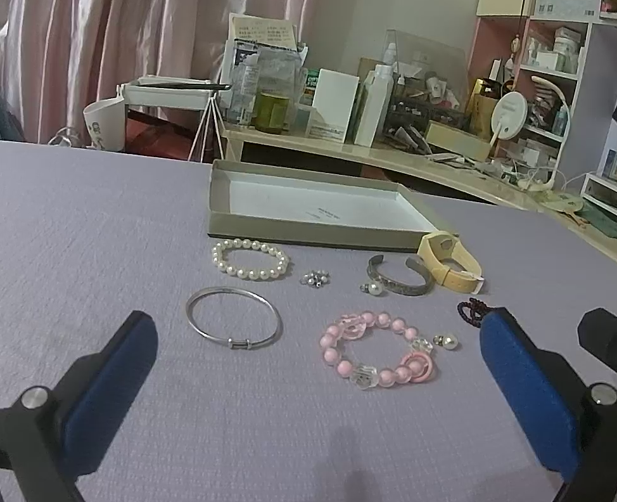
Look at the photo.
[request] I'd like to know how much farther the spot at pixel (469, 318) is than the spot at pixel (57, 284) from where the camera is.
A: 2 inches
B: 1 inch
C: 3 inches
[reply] C: 3 inches
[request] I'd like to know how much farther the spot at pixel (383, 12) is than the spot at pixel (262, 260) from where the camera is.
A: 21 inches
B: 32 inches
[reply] B: 32 inches
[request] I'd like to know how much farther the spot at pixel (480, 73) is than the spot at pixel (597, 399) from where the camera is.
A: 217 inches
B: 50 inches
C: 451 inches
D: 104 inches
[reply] B: 50 inches
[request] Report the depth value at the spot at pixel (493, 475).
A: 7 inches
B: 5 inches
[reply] A: 7 inches
